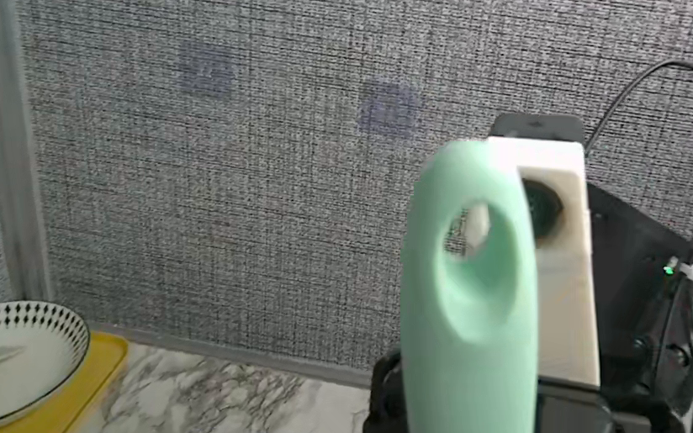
1. Can you tell if the point at (305, 118) is closer to the camera than the point at (37, 199)? Yes or no?
yes
2. How far back from the lens is the point at (391, 189) (meters)?
~0.714m
3. What distance is the point at (147, 100) from the camera at (meters)?
~0.727m
4. What depth would a depth sensor at the camera report for the point at (42, 29) (meters)?
~0.716m
5. Estimate the camera's range to the point at (17, 373). In meters, please.
~0.722m
6. How far into the scene is the point at (52, 317), counting from the camera (meters)?
~0.774m
7. How far would I have to move to get from the point at (147, 100) to the point at (52, 317) in a straight line (meters)?
~0.286m
